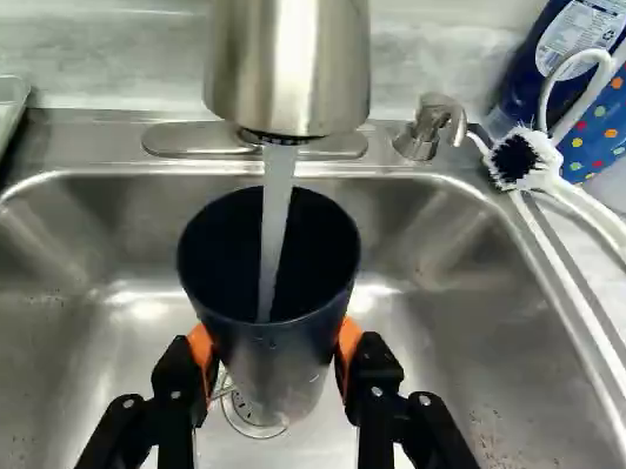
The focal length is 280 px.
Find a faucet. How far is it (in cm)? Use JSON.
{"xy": [287, 72], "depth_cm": 7.4}
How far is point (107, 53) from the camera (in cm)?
30.8
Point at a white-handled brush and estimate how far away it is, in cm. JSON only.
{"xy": [525, 162], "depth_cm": 29.3}
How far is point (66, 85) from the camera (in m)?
0.33
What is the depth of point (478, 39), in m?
0.33
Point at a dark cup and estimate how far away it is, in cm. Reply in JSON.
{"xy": [227, 223], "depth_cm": 15.6}
